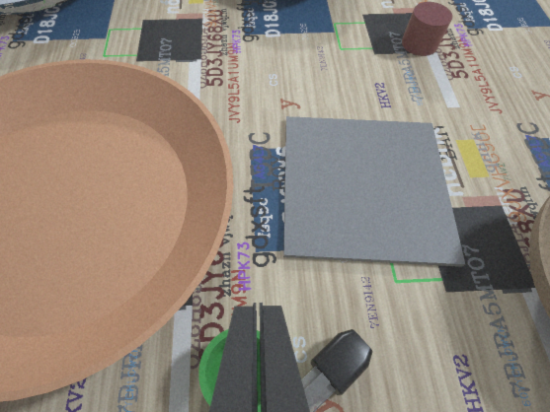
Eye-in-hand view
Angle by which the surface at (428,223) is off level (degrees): 0
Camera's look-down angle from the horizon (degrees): 63
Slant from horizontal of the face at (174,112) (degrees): 39
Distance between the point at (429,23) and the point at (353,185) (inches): 5
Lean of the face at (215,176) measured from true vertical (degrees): 50
